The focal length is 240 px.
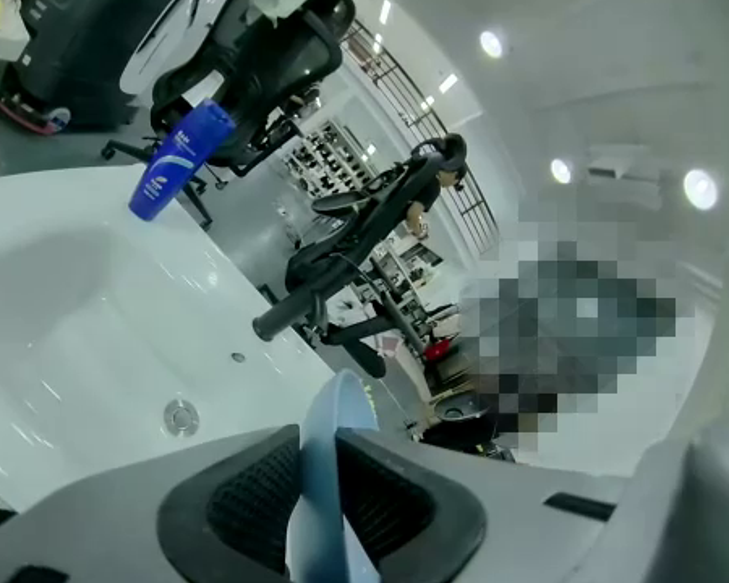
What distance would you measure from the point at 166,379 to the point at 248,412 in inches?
4.79

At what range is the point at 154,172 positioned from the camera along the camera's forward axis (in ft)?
0.71

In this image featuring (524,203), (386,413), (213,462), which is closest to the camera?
(213,462)

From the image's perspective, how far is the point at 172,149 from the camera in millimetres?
212

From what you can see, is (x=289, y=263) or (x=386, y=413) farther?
(x=386, y=413)

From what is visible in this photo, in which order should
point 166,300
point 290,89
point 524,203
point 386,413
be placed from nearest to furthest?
point 166,300 < point 290,89 < point 386,413 < point 524,203

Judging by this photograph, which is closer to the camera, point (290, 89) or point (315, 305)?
point (315, 305)

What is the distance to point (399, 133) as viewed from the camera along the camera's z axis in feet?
16.74

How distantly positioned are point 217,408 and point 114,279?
0.720ft

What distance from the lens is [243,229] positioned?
1617 millimetres

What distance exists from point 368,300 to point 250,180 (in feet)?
7.29

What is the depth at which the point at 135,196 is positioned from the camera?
22.4 cm

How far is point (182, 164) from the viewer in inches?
8.88

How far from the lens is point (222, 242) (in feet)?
4.25

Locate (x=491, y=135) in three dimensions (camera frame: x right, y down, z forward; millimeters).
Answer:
(3066, -3605, 5109)

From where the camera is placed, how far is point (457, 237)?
6175mm

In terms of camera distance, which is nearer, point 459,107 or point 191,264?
point 191,264

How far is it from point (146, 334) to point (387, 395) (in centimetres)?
252.5

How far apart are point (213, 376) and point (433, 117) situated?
6534mm

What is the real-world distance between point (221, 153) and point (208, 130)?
767 millimetres

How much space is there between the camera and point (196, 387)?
0.848 ft

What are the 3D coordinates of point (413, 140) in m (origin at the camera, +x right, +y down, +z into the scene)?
(1.235, -3.467, 5.285)

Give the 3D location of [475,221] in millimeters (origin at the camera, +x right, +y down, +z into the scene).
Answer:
(2811, -1766, 6042)
